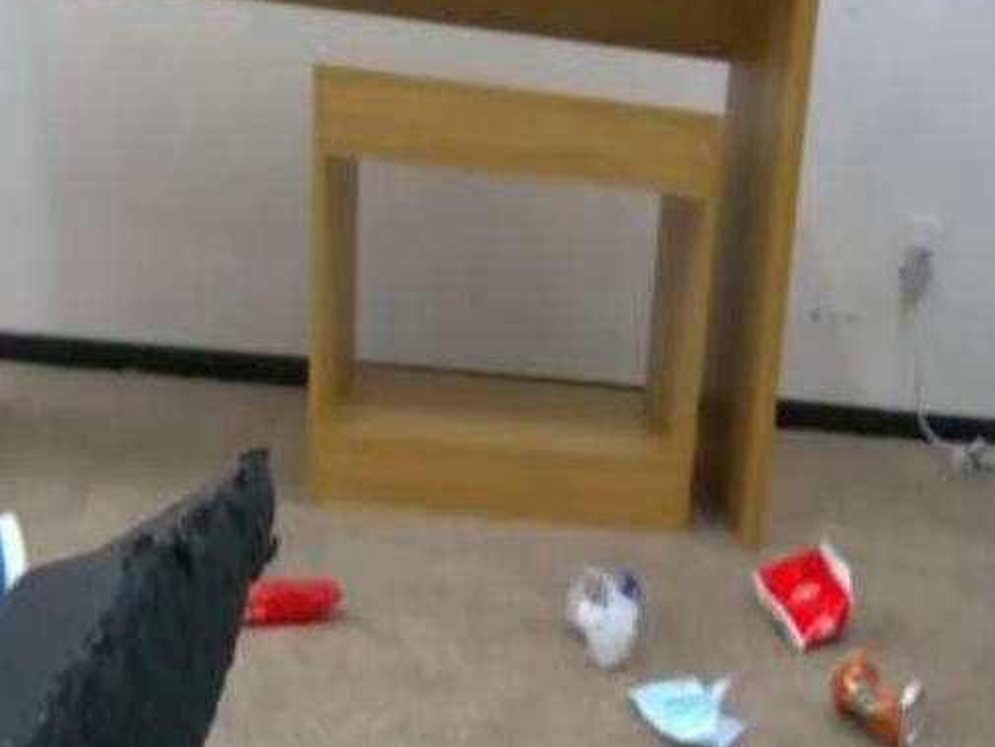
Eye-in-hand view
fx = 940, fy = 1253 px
| width of the red wrapper at (x=802, y=588) (m) | 0.1 |
